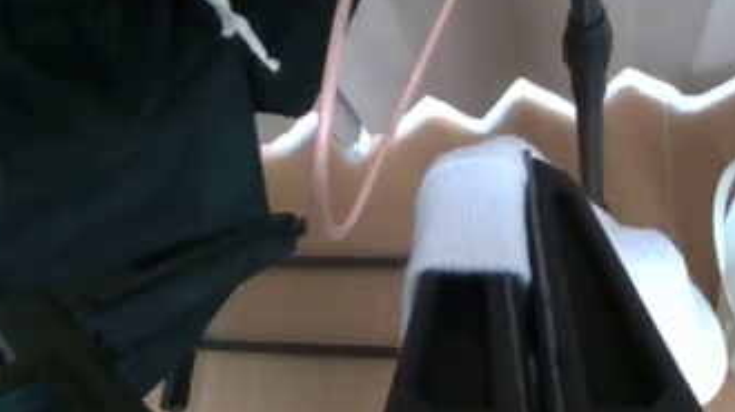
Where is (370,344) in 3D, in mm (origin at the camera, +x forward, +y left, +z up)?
(1339, -11, -254)

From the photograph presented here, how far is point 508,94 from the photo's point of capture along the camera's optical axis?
1370 millimetres

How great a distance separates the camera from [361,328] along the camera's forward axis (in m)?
1.355

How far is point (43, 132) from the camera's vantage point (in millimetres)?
516

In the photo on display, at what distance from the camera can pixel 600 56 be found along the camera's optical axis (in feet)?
1.645

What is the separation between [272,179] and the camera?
4.992 feet

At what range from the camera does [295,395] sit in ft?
4.417

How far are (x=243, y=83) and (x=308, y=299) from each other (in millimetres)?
807

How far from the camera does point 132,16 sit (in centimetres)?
52.4

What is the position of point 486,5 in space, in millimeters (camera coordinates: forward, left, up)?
(1134, -192, 318)

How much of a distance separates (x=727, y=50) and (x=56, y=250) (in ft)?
3.430

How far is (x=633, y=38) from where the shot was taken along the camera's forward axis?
119.9 cm

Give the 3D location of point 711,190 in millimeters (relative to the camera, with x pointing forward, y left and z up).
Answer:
(1243, -624, 29)

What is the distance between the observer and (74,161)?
21.62 inches
